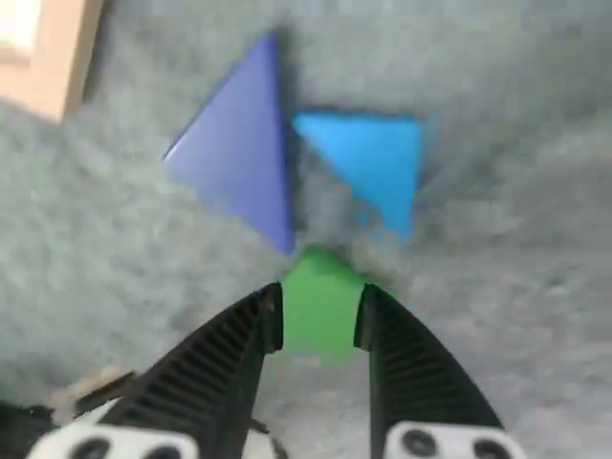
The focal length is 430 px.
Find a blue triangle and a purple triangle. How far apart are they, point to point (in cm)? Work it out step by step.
Blue triangle: pixel (373, 150), depth ~ 11.5 cm
Purple triangle: pixel (228, 153), depth ~ 11.8 cm
Gap in the image plane ~ 3.9 cm
Depth gap = 11.8 - 11.5 = 0.3 cm
Distance = sqrt(gap in the image plane**2 + depth gap**2) = sqrt(3.9**2 + 0.3**2) = 3.9 cm
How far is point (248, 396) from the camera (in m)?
0.102
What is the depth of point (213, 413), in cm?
8.1
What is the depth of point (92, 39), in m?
0.110
